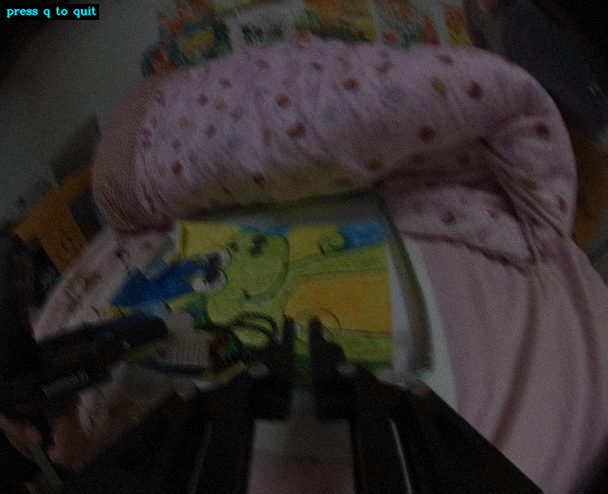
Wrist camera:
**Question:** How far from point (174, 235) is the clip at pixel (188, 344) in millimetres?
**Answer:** around 239 millimetres

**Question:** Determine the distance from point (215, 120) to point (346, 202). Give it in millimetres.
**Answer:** around 220 millimetres

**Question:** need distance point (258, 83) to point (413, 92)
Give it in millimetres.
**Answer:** around 199 millimetres

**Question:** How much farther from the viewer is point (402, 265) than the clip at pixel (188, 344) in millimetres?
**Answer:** around 50 millimetres

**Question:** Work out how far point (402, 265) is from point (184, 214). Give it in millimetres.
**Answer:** around 349 millimetres

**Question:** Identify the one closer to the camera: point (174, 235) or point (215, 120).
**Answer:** point (215, 120)

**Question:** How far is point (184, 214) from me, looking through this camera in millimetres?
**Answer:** around 364 millimetres

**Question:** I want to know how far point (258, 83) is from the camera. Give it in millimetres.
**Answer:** around 238 millimetres

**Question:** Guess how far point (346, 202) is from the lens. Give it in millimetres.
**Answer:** around 322 millimetres

